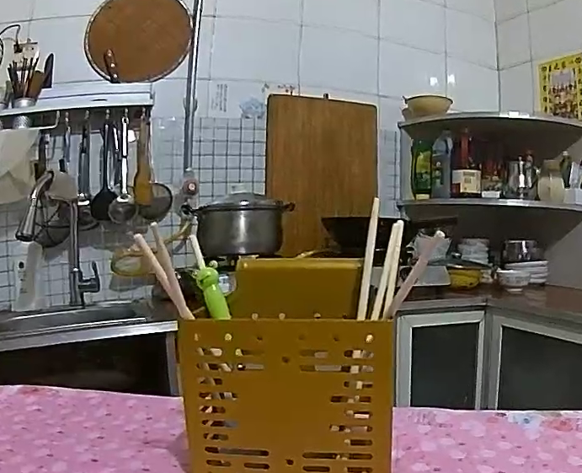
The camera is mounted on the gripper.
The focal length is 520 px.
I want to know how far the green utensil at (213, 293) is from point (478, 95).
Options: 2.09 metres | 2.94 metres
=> 2.09 metres
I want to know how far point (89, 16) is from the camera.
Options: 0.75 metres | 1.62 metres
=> 1.62 metres
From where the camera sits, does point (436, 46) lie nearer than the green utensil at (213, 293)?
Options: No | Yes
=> No
